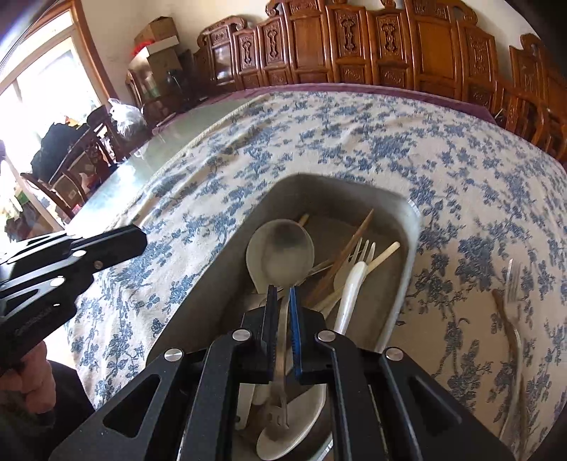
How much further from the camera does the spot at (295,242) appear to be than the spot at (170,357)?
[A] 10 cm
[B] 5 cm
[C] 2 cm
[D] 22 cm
A
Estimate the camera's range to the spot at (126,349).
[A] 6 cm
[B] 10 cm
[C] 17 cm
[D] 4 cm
C
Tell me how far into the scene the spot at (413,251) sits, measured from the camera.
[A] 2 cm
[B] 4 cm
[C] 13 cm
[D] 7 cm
C
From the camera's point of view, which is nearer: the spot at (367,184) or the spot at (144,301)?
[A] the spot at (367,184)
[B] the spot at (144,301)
A
